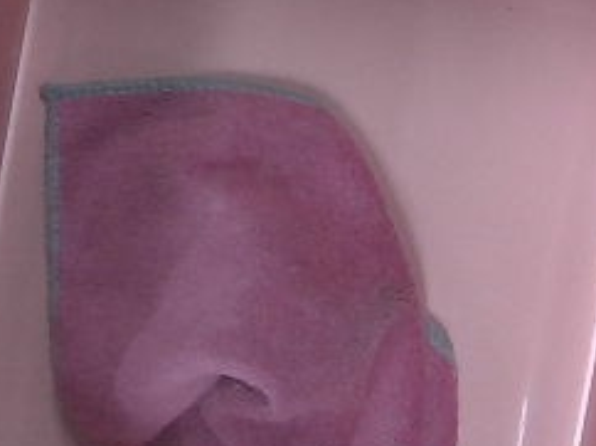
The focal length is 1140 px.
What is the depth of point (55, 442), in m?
0.413
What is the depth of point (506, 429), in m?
0.414
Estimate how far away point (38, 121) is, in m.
0.410
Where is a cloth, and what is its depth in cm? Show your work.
Position in the image: (245, 343)
Edge pixels: (51, 354), (450, 345)
Span in pixels = sqrt((450 - 51)**2 + (354 - 345)**2) = 399 px
Physical span ~ 14.2 cm
Depth = focal length * physical span / span in pixels = 1140 * 14.2 / 399 = 40.6 cm
